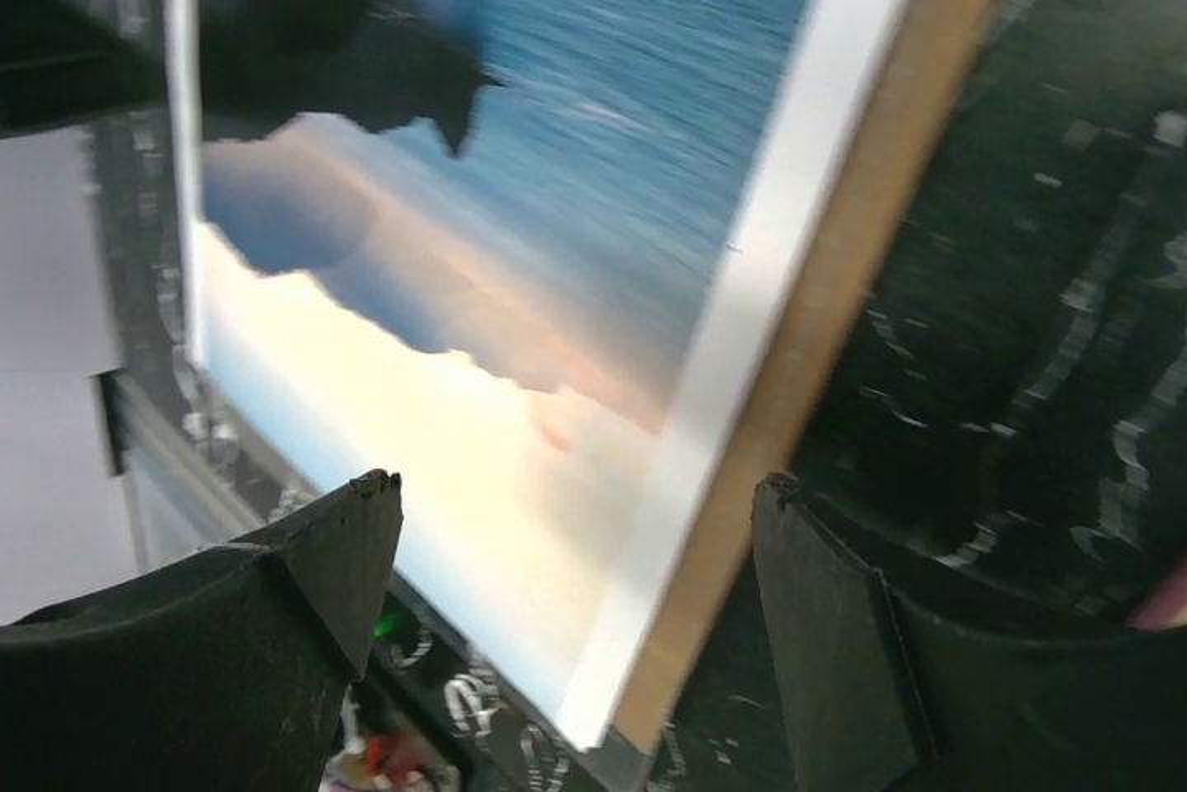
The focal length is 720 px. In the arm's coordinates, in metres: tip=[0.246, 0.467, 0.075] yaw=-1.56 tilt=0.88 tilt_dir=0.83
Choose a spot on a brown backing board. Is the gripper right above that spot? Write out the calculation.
Brown backing board: pixel (928, 37)
Spot straight below the gripper: (703, 425)
Error right in the image: about 0.045 m
Error up in the image: about 0.086 m
Image right, in the arm's axes = (cos(yaw), sin(yaw)) = (cos(-1.56), sin(-1.56)) = (0.011, -1.000)
Image up, in the arm's axes = (-sin(yaw), cos(yaw)) = (1.000, 0.011)
Move = error right * image right + error up * image up = 0.045 * (0.011, -1.000) + 0.086 * (1.000, 0.011) = (0.086, -0.044) m
New position = tip + move = (0.246, 0.467) + (0.086, -0.044) = (0.332, 0.423) m
Distance to move = sqrt(0.086^2 + (-0.044)^2) = 0.097 m
Lined up (within 0.02 m)? 0.097 >= 0.02, so no
